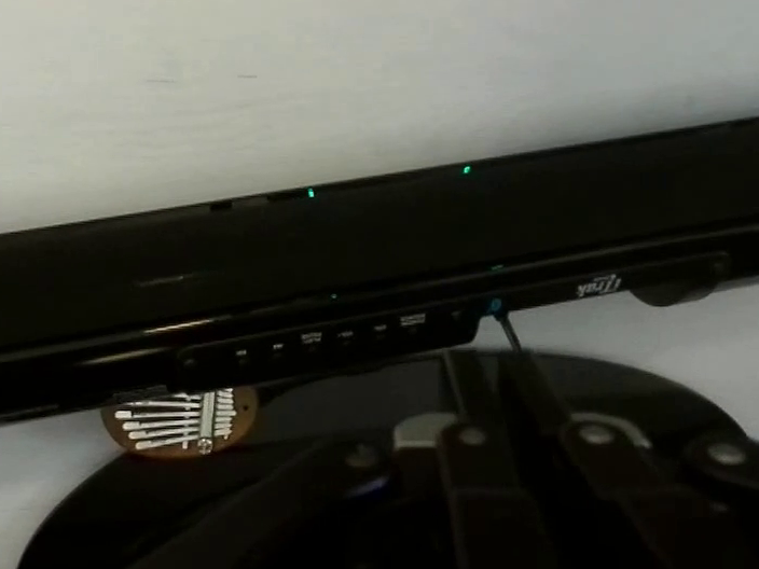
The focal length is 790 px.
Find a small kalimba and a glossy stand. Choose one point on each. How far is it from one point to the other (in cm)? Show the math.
Small kalimba: pixel (185, 424), depth ~ 34.9 cm
Glossy stand: pixel (628, 389), depth ~ 40.9 cm
Offset in the image plane ~ 21.6 cm
Depth offset = 40.9 - 34.9 = 6.0 cm
Total distance = sqrt(offset in the image plane**2 + depth offset**2) = sqrt(21.6**2 + 6.0**2) = 22.4 cm
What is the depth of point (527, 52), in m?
0.35
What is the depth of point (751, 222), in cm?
30.3
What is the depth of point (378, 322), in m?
0.29
